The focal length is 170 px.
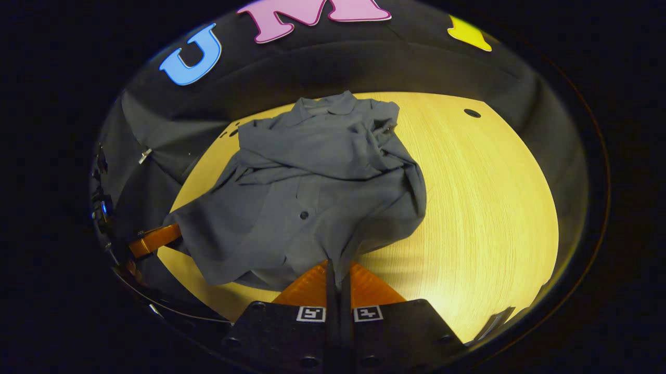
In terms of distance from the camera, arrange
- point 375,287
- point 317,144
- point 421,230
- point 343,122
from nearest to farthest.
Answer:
point 375,287, point 421,230, point 317,144, point 343,122

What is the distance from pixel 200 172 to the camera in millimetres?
470

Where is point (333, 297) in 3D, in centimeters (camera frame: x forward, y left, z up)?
(8.4, 0.0, -7.5)

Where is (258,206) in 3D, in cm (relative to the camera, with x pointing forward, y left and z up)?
(29.3, 14.4, -3.3)

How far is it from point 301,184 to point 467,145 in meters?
0.364

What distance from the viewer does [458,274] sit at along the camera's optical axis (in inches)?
5.99

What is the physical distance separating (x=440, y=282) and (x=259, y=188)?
1.206 ft

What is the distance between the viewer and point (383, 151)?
10.90 inches

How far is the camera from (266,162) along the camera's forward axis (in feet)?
1.045

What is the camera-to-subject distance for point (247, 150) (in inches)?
13.08

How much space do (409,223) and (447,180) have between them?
117 mm

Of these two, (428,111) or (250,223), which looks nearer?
(250,223)

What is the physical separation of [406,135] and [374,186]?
0.167 meters

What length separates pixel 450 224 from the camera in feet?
0.643

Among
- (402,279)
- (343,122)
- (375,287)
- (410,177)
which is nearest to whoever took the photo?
(375,287)

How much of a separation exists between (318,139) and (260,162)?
5.22 inches

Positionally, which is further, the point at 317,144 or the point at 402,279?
the point at 317,144

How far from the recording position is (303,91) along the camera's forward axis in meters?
0.467

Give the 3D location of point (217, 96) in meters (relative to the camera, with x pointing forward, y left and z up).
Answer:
(0.405, 0.434, 0.400)

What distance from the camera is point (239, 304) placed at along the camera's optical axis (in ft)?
0.628

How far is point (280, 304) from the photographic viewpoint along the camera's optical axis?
2.62 inches

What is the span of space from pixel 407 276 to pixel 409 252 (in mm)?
38

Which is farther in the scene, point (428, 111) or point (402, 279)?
point (428, 111)
